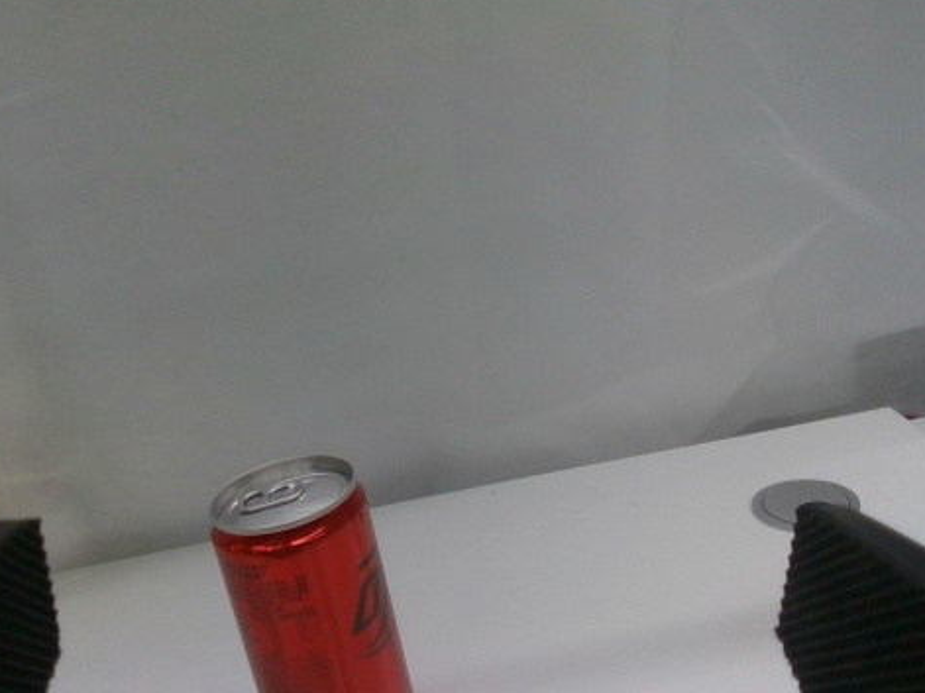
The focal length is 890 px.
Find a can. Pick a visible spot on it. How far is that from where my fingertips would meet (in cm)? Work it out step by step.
Where the fingertips would meet: at (433, 583), depth ≈ 11.9 cm
Can: at (309, 578), depth ≈ 29.5 cm
Ahead = object depth − fingertip depth = 29.5 − 11.9 = 17.6 cm
Right of the fingertips ≈ -3.0 cm
Down from the fingertips ≈ 4.6 cm
Straight-line distance = √(ahead² + right² + down²) = √(17.6² + (-3.0)² + 4.6²) = 18.4 cm
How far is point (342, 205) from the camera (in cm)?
57.5
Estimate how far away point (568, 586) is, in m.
0.48
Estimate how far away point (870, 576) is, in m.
0.10
